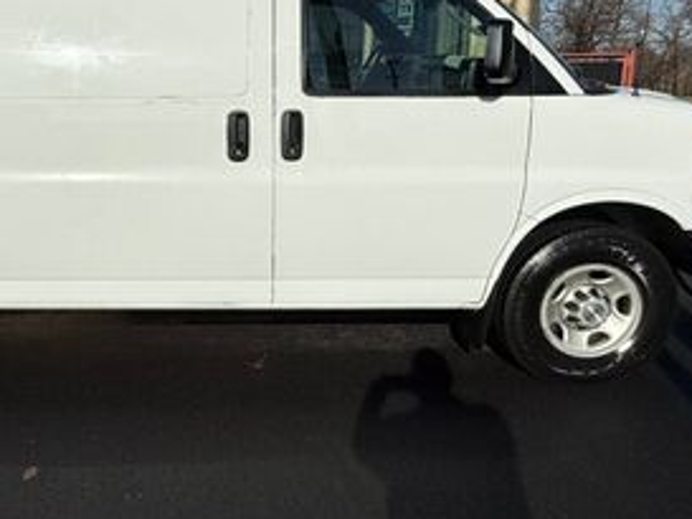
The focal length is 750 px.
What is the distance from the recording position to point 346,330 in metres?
5.06

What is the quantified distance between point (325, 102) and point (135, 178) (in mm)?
1015

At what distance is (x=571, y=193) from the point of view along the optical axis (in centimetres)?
410

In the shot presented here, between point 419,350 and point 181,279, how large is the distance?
5.30 feet

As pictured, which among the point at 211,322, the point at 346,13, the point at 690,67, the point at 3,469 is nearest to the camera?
the point at 3,469

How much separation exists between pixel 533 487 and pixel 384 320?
6.21 ft

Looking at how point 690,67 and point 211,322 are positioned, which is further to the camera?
point 690,67

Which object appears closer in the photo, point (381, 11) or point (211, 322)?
point (381, 11)

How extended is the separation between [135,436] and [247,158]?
1451 mm

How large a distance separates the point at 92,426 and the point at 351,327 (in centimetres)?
203

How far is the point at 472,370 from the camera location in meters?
4.46

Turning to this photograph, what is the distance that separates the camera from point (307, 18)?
3.71 meters

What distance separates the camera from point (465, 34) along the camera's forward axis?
12.9ft

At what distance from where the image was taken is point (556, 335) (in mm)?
4336

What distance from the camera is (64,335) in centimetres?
471

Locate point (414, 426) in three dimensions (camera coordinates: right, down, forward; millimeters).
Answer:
(292, 786, 3761)

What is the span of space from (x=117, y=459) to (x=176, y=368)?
3.39ft

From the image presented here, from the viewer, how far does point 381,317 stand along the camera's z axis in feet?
16.5

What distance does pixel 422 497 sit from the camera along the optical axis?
3.19 meters

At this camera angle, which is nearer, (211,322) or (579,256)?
(579,256)

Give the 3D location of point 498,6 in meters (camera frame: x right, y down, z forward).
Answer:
(0.74, -1.30, 3.98)

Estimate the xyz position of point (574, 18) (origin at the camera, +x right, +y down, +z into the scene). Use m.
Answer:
(16.30, -17.97, 59.08)

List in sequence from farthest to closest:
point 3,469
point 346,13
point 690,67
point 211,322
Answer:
1. point 690,67
2. point 211,322
3. point 346,13
4. point 3,469
